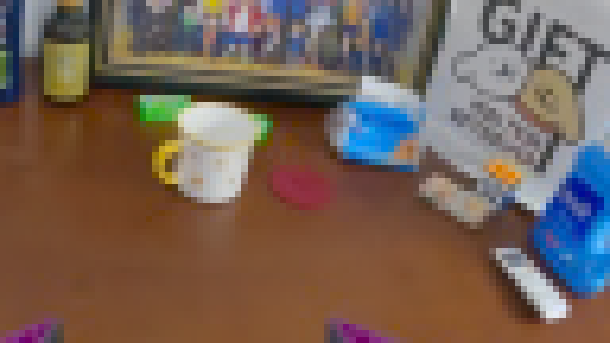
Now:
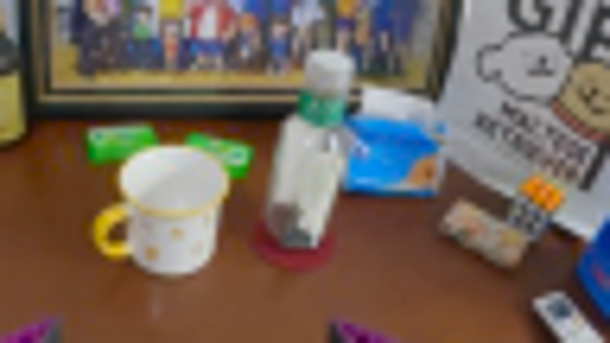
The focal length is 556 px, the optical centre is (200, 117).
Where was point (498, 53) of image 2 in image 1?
[471, 59]
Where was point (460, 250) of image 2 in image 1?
[434, 212]
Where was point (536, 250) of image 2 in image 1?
[497, 219]
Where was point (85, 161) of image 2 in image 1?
[134, 123]
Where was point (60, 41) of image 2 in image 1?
[121, 22]
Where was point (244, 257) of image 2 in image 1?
[264, 195]
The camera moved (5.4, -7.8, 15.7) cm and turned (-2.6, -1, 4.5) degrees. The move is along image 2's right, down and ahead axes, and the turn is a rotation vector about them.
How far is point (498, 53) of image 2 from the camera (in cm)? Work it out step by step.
Same point in image 1: (471, 59)
Lens distortion: too large to triangulate
Depth by eye ~ 60.0 cm
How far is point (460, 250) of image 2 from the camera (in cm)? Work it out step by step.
Same point in image 1: (434, 212)
Lens distortion: too large to triangulate
Depth by eye ~ 55.8 cm
